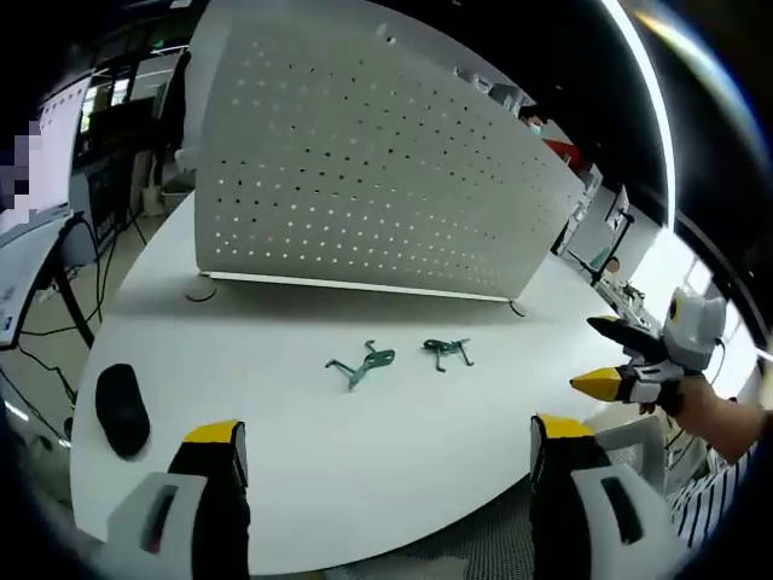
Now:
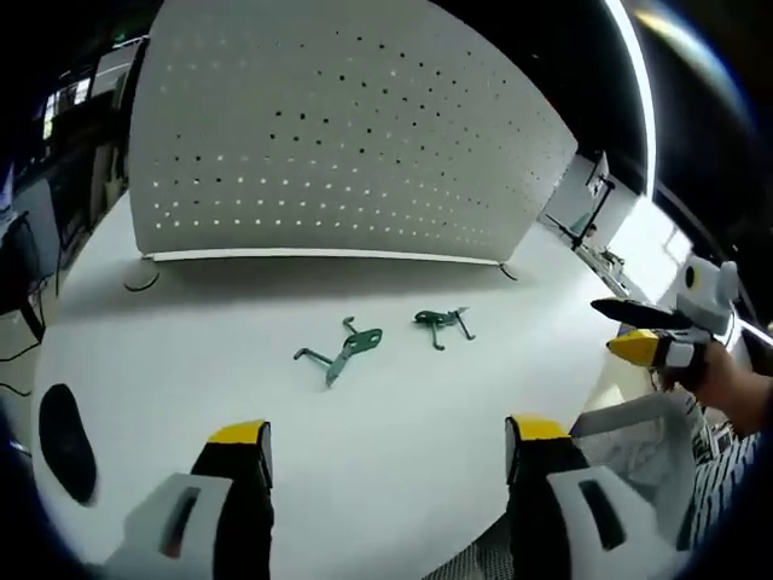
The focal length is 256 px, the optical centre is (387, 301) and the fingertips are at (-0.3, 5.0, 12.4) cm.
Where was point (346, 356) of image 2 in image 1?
[366, 369]
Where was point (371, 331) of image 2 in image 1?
[386, 351]
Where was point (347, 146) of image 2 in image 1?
[375, 202]
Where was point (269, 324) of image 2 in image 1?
[306, 339]
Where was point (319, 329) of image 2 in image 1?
[342, 347]
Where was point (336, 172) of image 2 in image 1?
[366, 220]
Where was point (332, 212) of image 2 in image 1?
[362, 252]
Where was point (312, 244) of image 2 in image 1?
[344, 277]
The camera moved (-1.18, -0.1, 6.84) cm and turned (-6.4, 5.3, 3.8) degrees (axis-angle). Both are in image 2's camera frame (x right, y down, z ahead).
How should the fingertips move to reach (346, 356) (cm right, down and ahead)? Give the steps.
Same point in image 1: (366, 369)
Lens distortion: small
With the camera's turn undone = (366, 369) rotated by (6.4, -5.3, -3.8) degrees = (346, 342)
Shift in y = 342 - 356 = -14 px
Pixels from centre = 342 - 301 = 41 px
Depth = (focal length * move down - pixels from centre * move ahead) / shift = (256 * (-0.1) - 41 * 6.84) / (-14) = (-25.6 - 280.44) / (-14) = -306.04 / (-14) = 21.9 cm
Right of the camera = (x - centre x) * depth / focal length = (346 - 387) * 21.9 / 256 = -3.5 cm
Down from the camera = (y - centre y) * depth / focal length = (356 - 301) * 21.9 / 256 = 4.7 cm
Offset = (right, down, depth) - fingertips = (-3.5, 4.7, 21.9) - (-0.3, 5.0, 12.4) = (-3.2, -0.3, 9.5) cm
Would closing now pinch that exact spot? no
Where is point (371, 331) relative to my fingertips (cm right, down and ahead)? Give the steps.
Same point in image 1: (386, 351)
Lens distortion: small
With the camera's turn undone = (386, 351) rotated by (6.4, -5.3, -3.8) degrees = (365, 323)
Shift in y = 323 - 331 = -8 px, too small to triangulate
Depth by eye ~ 24.7 cm
Right of the camera = (x - centre x) * depth / focal length = (371 - 387) * 24.7 / 256 = -1.5 cm
Down from the camera = (y - centre y) * depth / focal length = (331 - 301) * 24.7 / 256 = 2.9 cm
Offset = (right, down, depth) - fingertips = (-1.5, 2.9, 24.7) - (-0.3, 5.0, 12.4) = (-1.2, -2.1, 12.3) cm
Would closing now pinch that exact spot? no
